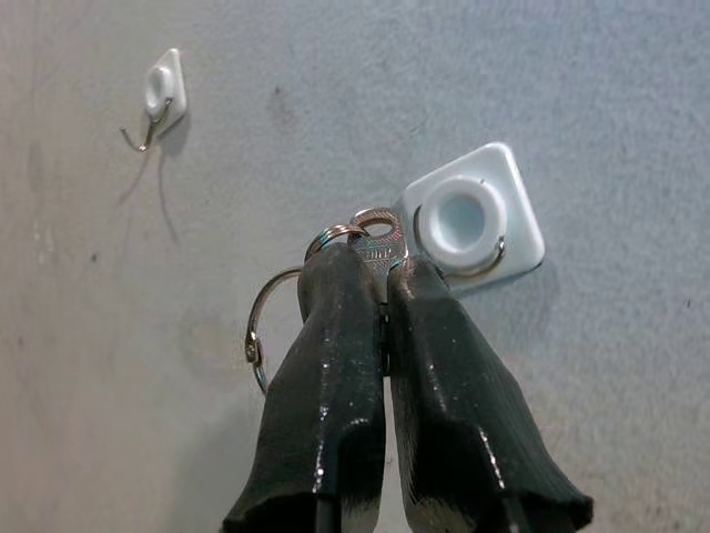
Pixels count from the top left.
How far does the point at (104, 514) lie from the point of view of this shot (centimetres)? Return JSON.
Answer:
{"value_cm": 35.8}
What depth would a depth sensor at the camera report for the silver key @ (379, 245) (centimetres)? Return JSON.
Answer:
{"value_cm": 12.8}
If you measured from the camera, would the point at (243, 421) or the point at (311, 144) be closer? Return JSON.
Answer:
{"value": "point at (311, 144)"}
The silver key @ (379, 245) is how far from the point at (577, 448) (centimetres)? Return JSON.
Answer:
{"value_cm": 9.0}
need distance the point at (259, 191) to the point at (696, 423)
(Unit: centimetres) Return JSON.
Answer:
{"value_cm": 19.6}
